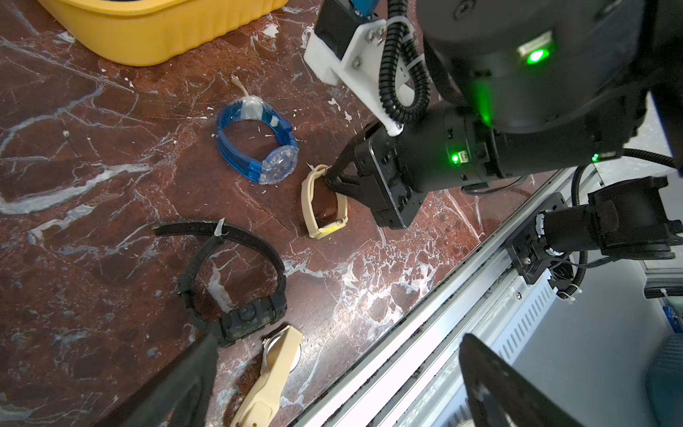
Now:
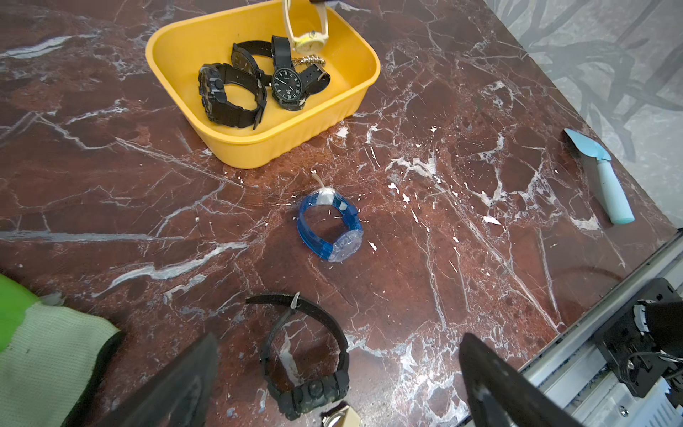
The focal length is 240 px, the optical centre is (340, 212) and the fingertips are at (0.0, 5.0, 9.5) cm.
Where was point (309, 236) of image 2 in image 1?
[235, 156]
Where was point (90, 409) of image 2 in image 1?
out of view
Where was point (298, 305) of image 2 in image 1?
[225, 233]
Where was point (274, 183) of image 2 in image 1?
[180, 89]
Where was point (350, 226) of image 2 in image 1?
[283, 142]
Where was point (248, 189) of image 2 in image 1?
[142, 96]
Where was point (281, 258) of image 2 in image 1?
[200, 183]
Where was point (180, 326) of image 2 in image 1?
[63, 269]
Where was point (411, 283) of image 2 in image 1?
[353, 205]
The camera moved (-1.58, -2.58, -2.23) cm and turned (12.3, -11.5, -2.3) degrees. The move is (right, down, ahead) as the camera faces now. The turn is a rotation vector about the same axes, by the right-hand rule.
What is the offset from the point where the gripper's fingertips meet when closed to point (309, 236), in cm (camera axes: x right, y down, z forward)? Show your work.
In image 1: (235, 156)
Lens distortion: small, but non-square pixels can throw off triangulation
Depth ~ 24.0 cm
Right of the camera = (x - centre x) * depth / focal length = (309 - 340) * 24.0 / 240 = -3.1 cm
Down from the camera = (y - centre y) * depth / focal length = (236 - 212) * 24.0 / 240 = 2.4 cm
From the fingertips = (right, down, depth) - fingertips = (-3.1, 2.4, 24.0) - (0.0, 5.0, 9.5) = (-3.1, -2.6, 14.5) cm
Would the fingertips close on that exact spot? no
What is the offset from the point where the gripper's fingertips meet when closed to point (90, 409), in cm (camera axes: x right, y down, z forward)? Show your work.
In image 1: out of view, so can't triangulate
Depth ~ 17.6 cm
Right of the camera ~ -18.4 cm
Down from the camera ~ 13.6 cm
From the fingertips = (right, down, depth) - fingertips = (-18.4, 13.6, 17.6) - (0.0, 5.0, 9.5) = (-18.4, 8.6, 8.1) cm
Would the fingertips close on that exact spot? no
